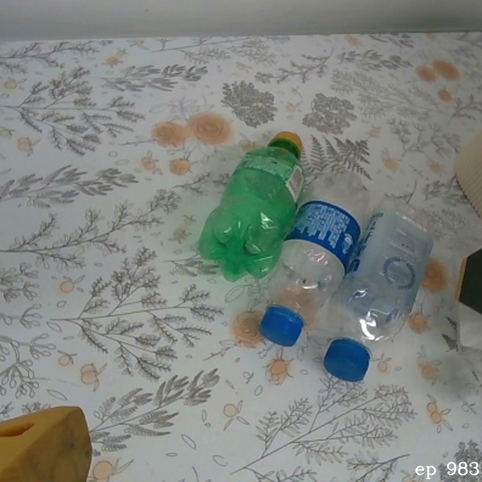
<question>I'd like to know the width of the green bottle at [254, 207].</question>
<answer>About 59 mm</answer>
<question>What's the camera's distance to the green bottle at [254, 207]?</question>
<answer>About 352 mm</answer>
